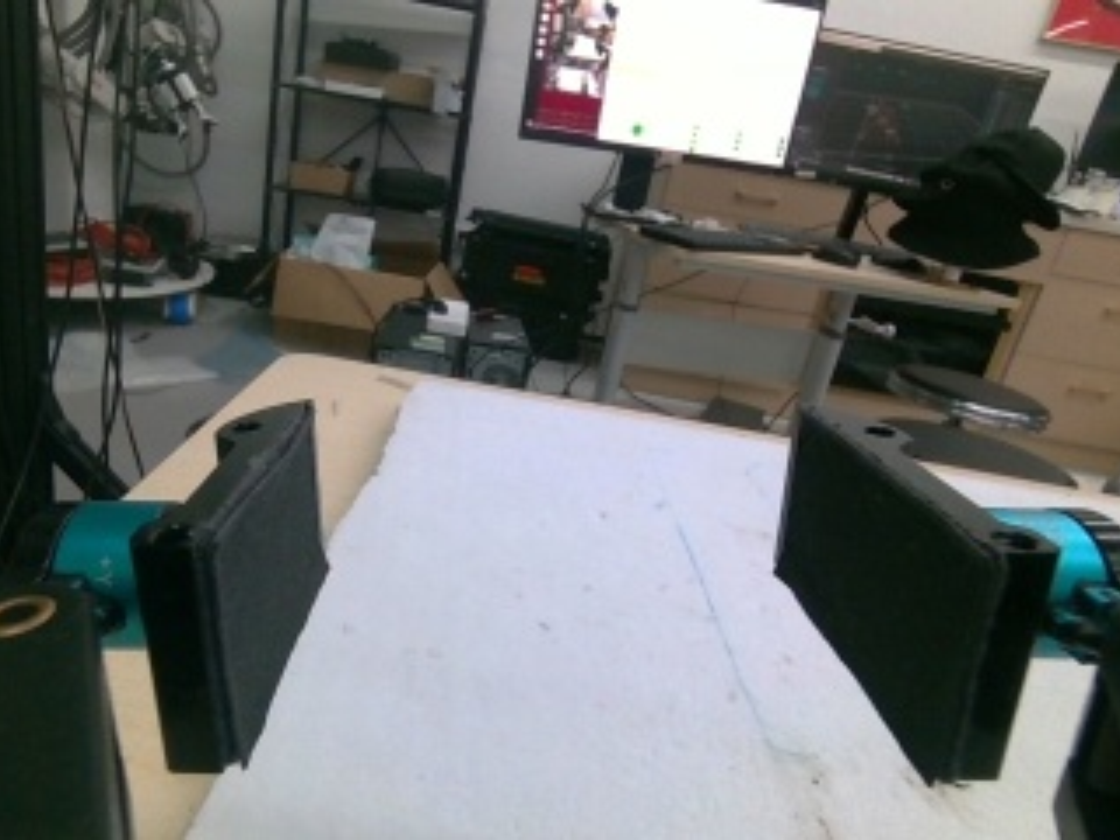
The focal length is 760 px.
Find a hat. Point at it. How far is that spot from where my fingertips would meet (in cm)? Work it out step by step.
Where the fingertips would meet: at (544, 470), depth ≈ 11.4 cm
Hat: at (978, 201), depth ≈ 154.8 cm
Ahead = object depth - fingertip depth = 154.8 - 11.4 = 143.4 cm
Right of the fingertips ≈ 101.4 cm
Down from the fingertips ≈ -45.7 cm
Total distance = √(ahead² + right² + down²) = √(143.4² + 101.4² + (-45.7)²) = 181.5 cm
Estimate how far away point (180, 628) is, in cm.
7.4
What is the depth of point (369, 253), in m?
2.780
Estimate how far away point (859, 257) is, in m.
1.719
